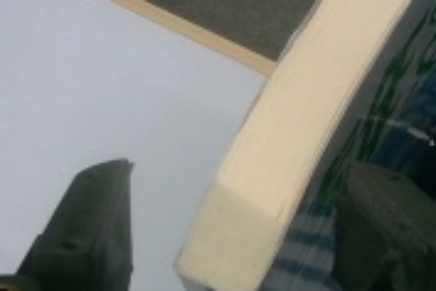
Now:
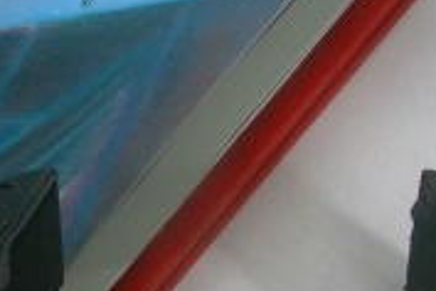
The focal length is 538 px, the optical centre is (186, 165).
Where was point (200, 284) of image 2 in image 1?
out of view
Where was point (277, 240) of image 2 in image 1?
out of view
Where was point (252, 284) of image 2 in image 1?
out of view
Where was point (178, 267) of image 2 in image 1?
out of view
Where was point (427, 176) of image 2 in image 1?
on the gripper
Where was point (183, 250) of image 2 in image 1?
out of view
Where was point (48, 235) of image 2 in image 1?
on the gripper
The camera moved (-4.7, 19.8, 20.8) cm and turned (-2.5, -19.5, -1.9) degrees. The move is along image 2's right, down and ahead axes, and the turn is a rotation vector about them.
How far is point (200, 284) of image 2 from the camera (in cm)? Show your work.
In image 1: out of view, so can't triangulate
Depth by eye ≈ 14.2 cm
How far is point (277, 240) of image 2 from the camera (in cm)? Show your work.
In image 1: out of view, so can't triangulate
Depth by eye ≈ 13.9 cm
